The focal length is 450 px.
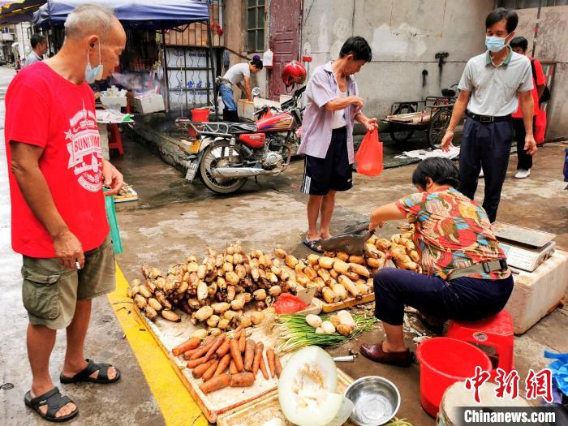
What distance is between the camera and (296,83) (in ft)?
30.2

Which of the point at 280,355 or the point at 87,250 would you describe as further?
the point at 280,355

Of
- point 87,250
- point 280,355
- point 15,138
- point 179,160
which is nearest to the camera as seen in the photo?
point 15,138

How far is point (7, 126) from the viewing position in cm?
213

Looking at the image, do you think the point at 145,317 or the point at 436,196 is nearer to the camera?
the point at 436,196

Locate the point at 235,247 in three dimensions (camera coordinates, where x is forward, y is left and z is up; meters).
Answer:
(4.09, 0.44, -0.31)

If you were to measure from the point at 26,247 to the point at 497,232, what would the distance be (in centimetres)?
355

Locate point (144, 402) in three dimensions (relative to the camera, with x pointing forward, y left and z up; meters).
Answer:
(2.78, 0.86, -1.17)

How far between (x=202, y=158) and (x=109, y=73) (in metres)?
4.54

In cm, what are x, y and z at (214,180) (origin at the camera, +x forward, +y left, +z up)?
(726, 112, 52)

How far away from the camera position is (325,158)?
4754mm

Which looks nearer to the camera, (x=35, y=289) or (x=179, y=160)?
(x=35, y=289)

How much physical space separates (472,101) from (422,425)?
341cm

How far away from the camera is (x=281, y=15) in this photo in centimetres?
1106

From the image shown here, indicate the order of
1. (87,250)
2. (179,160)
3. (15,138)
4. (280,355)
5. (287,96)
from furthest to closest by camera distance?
(287,96) → (179,160) → (280,355) → (87,250) → (15,138)

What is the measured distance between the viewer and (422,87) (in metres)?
11.5

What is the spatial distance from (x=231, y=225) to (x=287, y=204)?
1.21 metres

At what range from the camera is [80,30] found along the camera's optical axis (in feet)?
7.50

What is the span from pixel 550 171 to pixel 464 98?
5.19 metres

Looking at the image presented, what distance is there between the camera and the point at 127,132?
12977 millimetres

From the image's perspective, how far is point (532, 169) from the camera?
894cm

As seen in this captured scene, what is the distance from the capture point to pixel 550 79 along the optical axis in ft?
36.8

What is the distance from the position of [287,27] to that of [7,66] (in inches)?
2215
